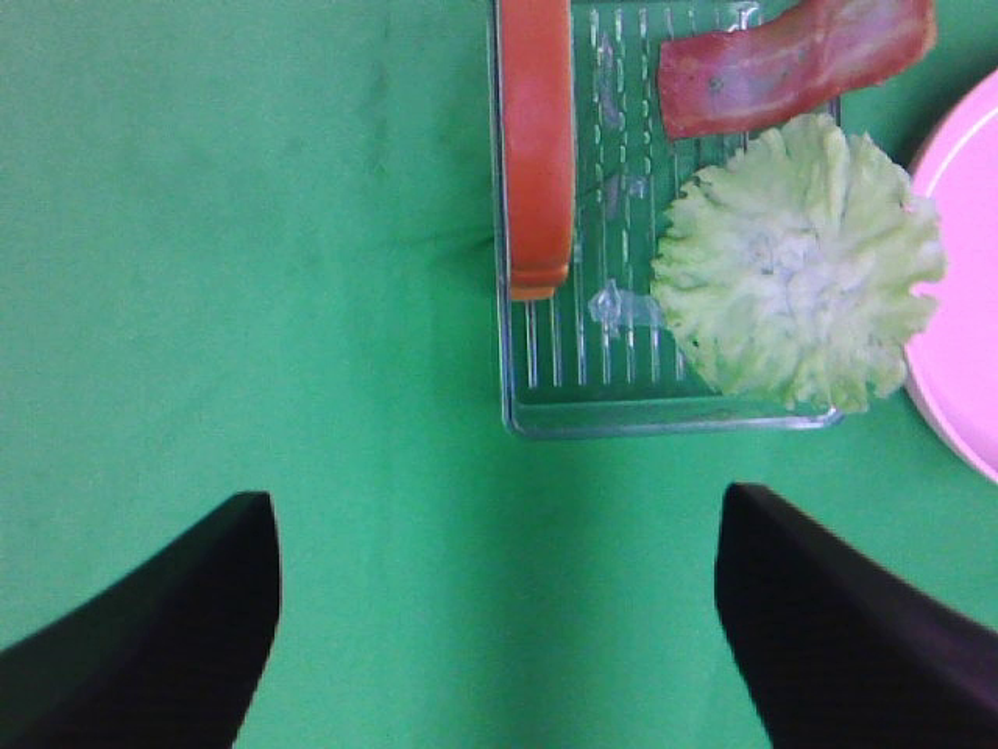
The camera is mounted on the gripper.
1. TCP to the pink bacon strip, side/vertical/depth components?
right 4.1 in; up 2.3 in; forward 9.9 in
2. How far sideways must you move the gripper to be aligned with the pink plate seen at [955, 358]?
right 8.0 in
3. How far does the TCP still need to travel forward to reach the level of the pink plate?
approximately 8.2 in
